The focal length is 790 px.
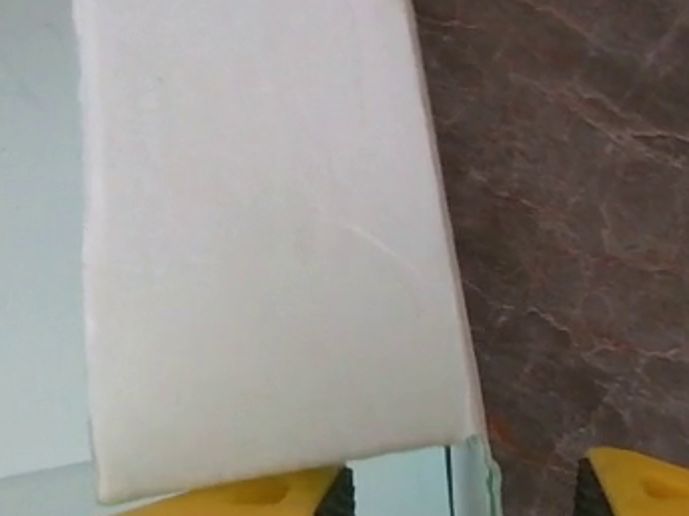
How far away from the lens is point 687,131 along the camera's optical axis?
19.7 centimetres

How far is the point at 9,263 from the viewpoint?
210 mm

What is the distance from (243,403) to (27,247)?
0.488 ft

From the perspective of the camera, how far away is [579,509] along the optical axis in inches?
3.55

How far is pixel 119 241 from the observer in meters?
0.084

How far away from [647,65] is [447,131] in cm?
5.9

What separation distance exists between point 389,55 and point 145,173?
28 mm

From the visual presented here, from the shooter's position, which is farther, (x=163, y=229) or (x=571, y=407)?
(x=571, y=407)

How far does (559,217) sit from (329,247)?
0.137m

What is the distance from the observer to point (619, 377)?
7.59 inches

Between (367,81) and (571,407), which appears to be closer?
(367,81)

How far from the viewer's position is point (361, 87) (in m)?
0.083

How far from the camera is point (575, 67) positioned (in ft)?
0.690

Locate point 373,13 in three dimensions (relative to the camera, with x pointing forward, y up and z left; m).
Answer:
(0.085, 0.027, -0.003)

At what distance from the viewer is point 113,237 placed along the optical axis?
0.275ft

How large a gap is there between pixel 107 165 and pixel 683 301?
0.506 feet

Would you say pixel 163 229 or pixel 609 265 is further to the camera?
pixel 609 265

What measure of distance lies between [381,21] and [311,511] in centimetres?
5.1

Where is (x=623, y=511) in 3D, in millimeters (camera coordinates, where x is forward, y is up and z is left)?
(72, -24, -26)

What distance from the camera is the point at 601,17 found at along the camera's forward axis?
210 millimetres

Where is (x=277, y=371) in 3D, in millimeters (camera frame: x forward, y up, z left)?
(79, -11, 6)
